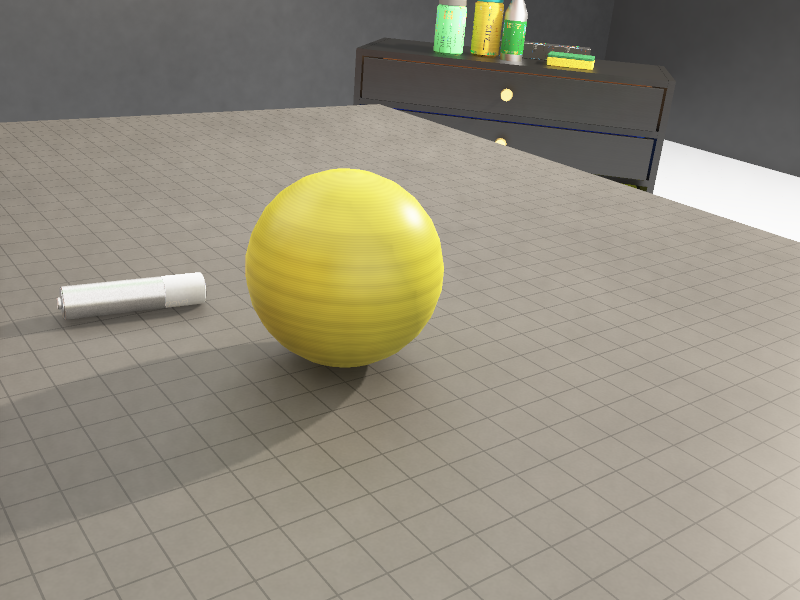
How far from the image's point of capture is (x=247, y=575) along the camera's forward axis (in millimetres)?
161

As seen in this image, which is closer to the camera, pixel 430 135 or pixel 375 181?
pixel 375 181

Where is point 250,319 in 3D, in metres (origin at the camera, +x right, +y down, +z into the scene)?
(-0.049, 0.006, 0.268)

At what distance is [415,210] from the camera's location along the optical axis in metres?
0.224

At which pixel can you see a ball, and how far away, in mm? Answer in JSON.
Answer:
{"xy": [344, 268], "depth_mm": 209}

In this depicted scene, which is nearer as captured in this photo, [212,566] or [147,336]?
[212,566]

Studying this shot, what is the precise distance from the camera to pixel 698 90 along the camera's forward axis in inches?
157.77

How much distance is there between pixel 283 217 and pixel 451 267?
121 millimetres

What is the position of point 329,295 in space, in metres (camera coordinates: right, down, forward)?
(-0.018, -0.001, 0.210)

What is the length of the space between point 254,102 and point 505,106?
1821 mm

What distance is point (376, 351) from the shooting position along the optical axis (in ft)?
0.735

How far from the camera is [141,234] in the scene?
333 millimetres

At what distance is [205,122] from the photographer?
0.538m

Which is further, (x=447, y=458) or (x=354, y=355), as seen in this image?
(x=354, y=355)

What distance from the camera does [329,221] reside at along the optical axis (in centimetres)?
21.2

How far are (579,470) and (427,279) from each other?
0.207 feet

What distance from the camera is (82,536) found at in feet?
0.548

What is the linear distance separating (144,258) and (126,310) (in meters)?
0.052
